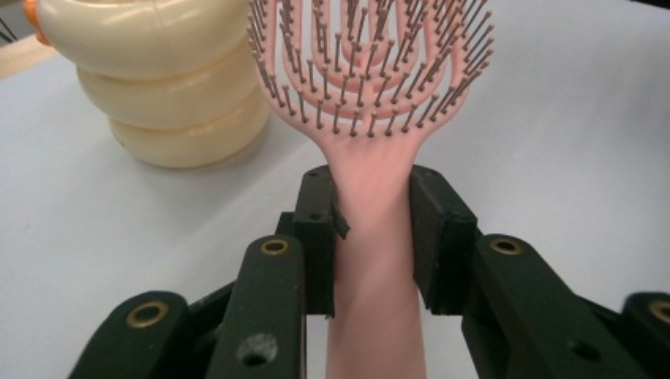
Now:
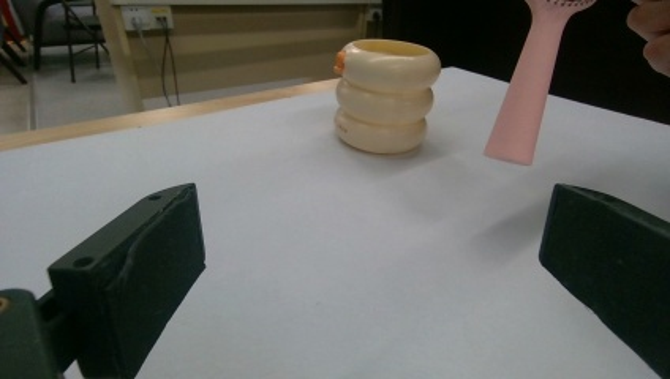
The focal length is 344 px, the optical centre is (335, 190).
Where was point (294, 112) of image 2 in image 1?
[70, 91]
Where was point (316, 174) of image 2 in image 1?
[82, 248]
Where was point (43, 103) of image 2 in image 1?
out of view
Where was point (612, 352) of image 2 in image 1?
out of view
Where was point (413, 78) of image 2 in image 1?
[185, 46]
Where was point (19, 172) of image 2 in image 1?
out of view
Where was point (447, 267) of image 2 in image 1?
out of view
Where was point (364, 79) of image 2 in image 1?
[93, 64]
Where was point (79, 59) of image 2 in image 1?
out of view
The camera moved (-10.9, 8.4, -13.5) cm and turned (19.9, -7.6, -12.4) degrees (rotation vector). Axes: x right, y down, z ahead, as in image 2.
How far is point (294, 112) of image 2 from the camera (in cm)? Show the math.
Match in image 1: (70, 91)
Lens distortion: small
Without the rotation = (70, 91) rotated by (-19.9, 7.6, 12.4) degrees = (160, 173)
Parallax in x = 160 - 294 = -134 px
Pixels from centre = 160 - 335 = -175 px
Depth = (focal length * move right - pixels from centre * move ahead) / parallax = (344 * (-10.9) - (-175) * (-13.5)) / (-134) = (-3749.6 - 2362.5) / (-134) = -6112.1 / (-134) = 45.6 cm
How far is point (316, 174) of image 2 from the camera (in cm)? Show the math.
Match in image 1: (82, 248)
Lens distortion: small
Without the rotation = (82, 248) rotated by (-19.9, 7.6, 12.4) degrees = (108, 317)
Parallax in x = 108 - 316 = -208 px
Pixels from centre = 108 - 335 = -227 px
Depth = (focal length * move right - pixels from centre * move ahead) / parallax = (344 * (-10.9) - (-227) * (-13.5)) / (-208) = (-3749.6 - 3064.5) / (-208) = -6814.1 / (-208) = 32.8 cm
